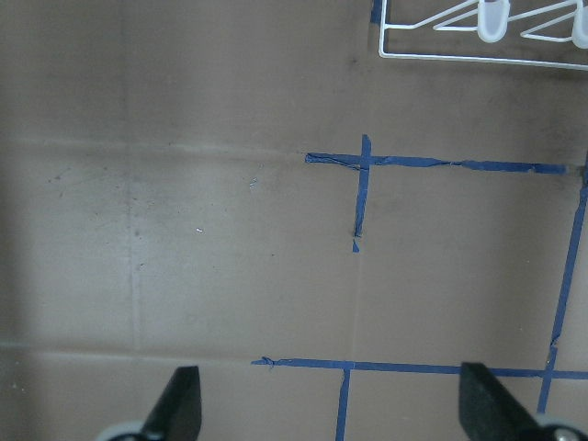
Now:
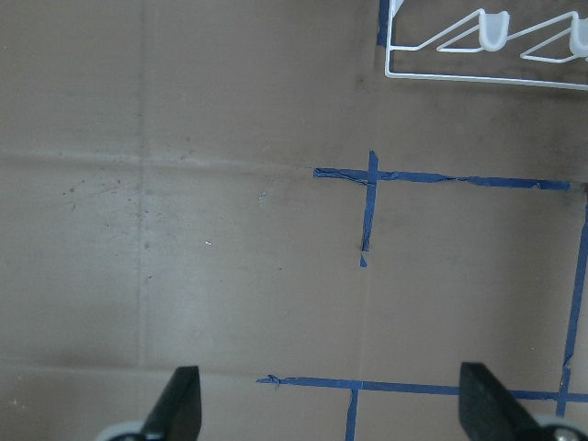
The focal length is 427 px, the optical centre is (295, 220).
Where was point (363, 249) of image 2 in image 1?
[355, 234]
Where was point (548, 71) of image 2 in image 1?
[548, 50]
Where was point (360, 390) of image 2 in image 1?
[352, 370]
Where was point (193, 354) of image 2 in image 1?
[187, 338]
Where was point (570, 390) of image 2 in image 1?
[555, 368]
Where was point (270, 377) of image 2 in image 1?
[264, 359]
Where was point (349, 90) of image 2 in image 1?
[342, 71]
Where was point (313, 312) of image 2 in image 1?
[306, 297]
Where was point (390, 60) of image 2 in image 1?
[384, 39]
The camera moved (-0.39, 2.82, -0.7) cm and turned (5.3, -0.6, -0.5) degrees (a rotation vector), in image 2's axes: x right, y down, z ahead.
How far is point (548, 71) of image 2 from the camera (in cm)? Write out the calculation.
In image 1: (548, 50)
Lens distortion: small
With the camera's turn undone = (548, 50) rotated by (-5.3, 0.6, 0.5) degrees = (547, 96)
Parallax in y = 96 - 71 = 25 px
Pixels from centre = 96 - 220 = -124 px
Depth = (focal length × move down - pixels from centre × move ahead) / parallax = (427 × 2.82 - (-124) × (-0.7)) / 25 = (1204.14 - 86.8) / 25 = 1117.34 / 25 = 44.7 cm
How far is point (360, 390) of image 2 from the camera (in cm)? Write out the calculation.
In image 1: (352, 370)
Lens distortion: small
With the camera's turn undone = (352, 370) rotated by (-5.3, 0.6, 0.5) degrees = (357, 417)
Parallax in y = 417 - 390 = 27 px
Pixels from centre = 417 - 220 = 197 px
Depth = (focal length × move down - pixels from centre × move ahead) / parallax = (427 × 2.82 - 197 × (-0.7)) / 27 = (1204.14 - (-137.9)) / 27 = 1342.04 / 27 = 49.7 cm
